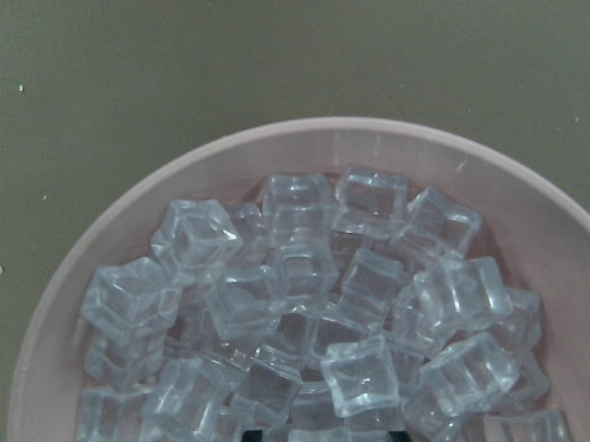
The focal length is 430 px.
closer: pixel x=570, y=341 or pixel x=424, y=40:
Pixel x=570, y=341.
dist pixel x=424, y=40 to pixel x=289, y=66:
70 millimeters.
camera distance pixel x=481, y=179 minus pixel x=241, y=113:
-93 millimeters.
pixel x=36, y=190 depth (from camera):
232 millimeters.
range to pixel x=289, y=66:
224 millimeters.
